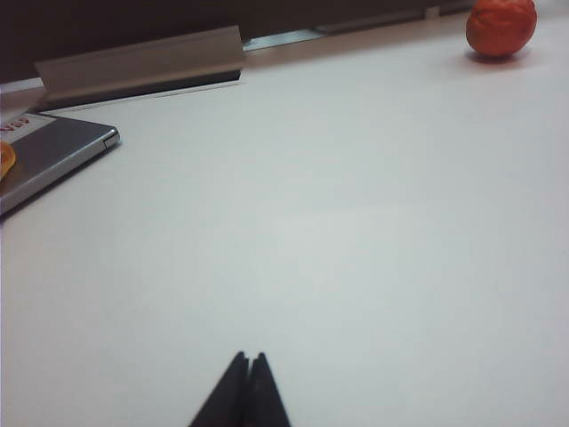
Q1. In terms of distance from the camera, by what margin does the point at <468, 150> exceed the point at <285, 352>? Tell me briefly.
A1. Roughly 12.7 cm.

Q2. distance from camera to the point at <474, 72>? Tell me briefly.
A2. I'd estimate 49.0 cm.

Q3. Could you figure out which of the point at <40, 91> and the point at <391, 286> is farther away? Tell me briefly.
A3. The point at <40, 91> is the farther one.

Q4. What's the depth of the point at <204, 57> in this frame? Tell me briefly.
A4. Roughly 68.0 cm.

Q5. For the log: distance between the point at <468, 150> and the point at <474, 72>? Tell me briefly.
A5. Around 17.6 cm.

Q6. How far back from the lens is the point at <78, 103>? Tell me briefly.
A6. Somewhere near 66.1 cm.

